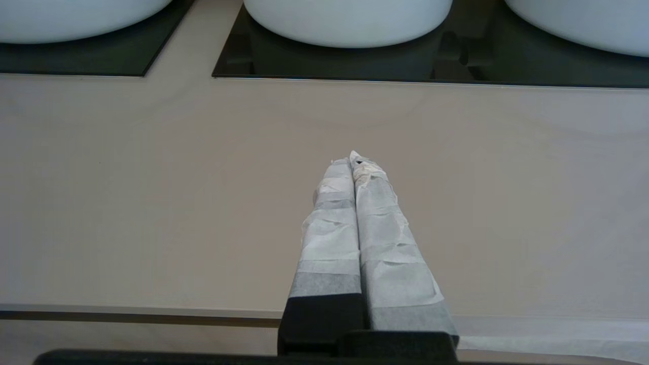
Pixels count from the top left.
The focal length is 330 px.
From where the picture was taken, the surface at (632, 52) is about 37.1 cm away.
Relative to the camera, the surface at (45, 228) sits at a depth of 24.7 cm.
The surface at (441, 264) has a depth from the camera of 22.6 cm.
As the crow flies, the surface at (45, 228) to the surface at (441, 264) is 29.6 cm.
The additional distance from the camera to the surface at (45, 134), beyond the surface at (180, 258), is 7.9 cm.
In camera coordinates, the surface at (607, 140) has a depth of 29.7 cm.
